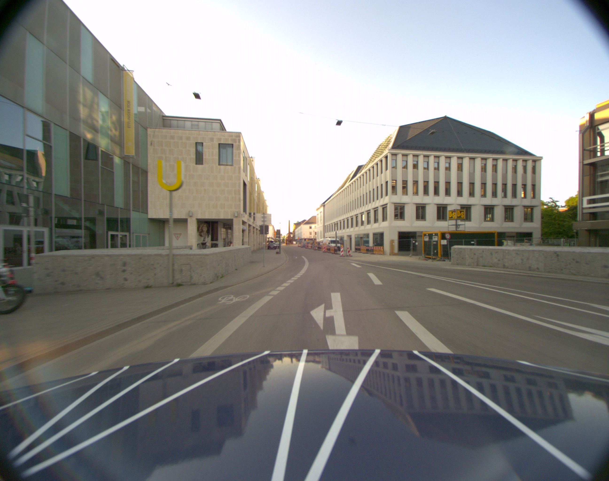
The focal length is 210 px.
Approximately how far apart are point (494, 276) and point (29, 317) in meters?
15.9

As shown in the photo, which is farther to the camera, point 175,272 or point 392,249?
point 392,249

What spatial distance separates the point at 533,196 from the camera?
29272 mm

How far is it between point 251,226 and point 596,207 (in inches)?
1471

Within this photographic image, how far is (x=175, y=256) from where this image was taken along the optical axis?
738 cm

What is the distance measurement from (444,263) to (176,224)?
29.2m

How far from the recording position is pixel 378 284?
822 centimetres

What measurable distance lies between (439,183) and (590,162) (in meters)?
11.9

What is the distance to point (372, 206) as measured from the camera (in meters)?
31.6

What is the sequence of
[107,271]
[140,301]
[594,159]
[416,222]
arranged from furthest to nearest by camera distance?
[416,222] → [594,159] → [107,271] → [140,301]

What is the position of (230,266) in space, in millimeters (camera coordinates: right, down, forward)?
(-3767, 1197, 10721)

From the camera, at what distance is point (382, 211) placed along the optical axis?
28703 millimetres

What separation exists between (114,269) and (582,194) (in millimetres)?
32007

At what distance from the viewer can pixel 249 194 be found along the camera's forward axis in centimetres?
2963

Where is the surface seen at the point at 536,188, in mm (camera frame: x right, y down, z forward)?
(31328, -7397, 29050)

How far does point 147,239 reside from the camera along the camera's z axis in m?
23.1

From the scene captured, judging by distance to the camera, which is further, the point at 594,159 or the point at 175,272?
the point at 594,159

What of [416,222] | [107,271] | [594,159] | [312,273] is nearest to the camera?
[107,271]

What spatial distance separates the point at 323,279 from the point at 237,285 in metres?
3.70

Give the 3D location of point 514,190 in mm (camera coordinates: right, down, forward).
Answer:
(28427, -7174, 29105)

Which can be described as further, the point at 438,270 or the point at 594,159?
the point at 594,159

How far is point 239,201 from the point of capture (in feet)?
79.5

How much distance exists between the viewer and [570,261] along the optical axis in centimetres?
918
